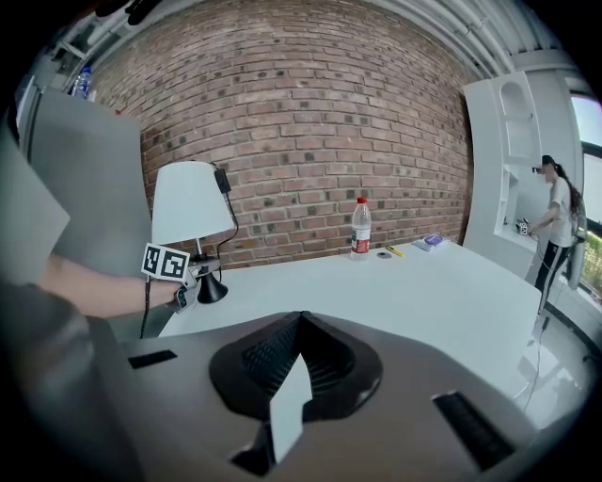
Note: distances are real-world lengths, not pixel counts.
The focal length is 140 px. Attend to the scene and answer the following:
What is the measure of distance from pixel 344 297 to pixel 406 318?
157mm

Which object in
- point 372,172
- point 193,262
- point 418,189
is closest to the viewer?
point 193,262

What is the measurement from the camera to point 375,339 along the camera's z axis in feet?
0.203

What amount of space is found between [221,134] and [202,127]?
0.324ft

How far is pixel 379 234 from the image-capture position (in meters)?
0.720

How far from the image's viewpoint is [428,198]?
68.4 centimetres

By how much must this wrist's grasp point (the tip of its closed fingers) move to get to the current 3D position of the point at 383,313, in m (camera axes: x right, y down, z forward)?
(0.192, 0.111, 0.171)

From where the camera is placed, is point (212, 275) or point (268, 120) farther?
point (268, 120)

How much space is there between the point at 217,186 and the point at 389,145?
0.768 metres

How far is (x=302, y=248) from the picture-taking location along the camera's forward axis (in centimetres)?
68.4

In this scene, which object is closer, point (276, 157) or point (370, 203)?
point (276, 157)

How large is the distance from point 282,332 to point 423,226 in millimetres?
1051

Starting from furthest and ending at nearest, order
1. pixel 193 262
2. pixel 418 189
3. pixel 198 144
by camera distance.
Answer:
pixel 418 189 → pixel 198 144 → pixel 193 262

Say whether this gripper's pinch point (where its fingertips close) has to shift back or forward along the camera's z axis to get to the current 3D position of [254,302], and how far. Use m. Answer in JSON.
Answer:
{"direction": "forward", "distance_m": 0.247}

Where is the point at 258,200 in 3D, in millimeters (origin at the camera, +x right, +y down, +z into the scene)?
(-186, -178, 579)

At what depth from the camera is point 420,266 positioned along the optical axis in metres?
0.408

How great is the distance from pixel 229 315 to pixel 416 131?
1.158 m

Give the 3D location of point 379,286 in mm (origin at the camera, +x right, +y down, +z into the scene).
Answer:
(217, 126, 361)

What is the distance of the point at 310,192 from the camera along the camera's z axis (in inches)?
23.53

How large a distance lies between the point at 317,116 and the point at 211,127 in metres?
0.449

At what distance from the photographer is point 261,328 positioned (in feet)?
0.251

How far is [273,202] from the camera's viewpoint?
1.943 feet

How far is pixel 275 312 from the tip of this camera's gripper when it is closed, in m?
0.251

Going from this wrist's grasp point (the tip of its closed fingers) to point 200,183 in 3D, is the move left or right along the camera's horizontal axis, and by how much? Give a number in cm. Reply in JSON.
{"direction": "left", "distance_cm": 21.3}

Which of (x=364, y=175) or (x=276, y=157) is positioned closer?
(x=276, y=157)

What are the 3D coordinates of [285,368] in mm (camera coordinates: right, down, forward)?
(-12, 89, 80)

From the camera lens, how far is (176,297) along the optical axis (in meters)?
0.257
